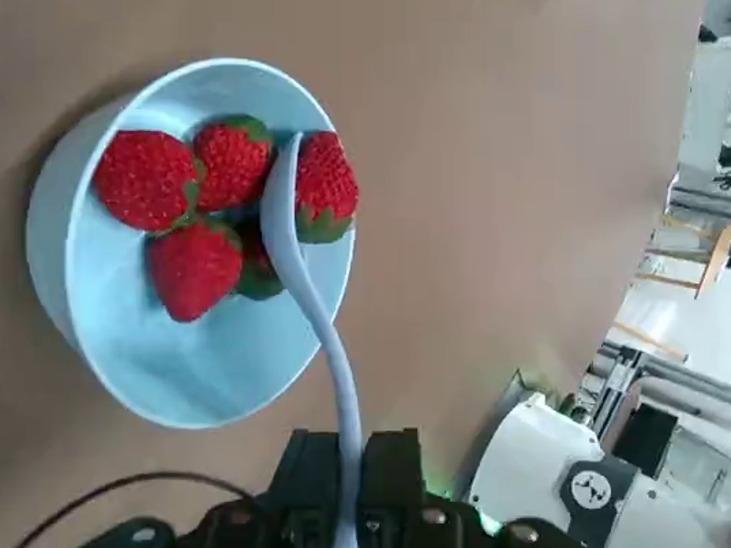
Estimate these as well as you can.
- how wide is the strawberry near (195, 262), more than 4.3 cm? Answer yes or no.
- no
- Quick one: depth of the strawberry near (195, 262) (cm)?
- 17.9 cm
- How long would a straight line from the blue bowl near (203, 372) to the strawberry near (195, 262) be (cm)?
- 4.8 cm
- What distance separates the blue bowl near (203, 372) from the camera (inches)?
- 8.0 in
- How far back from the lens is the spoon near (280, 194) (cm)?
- 17.8 cm
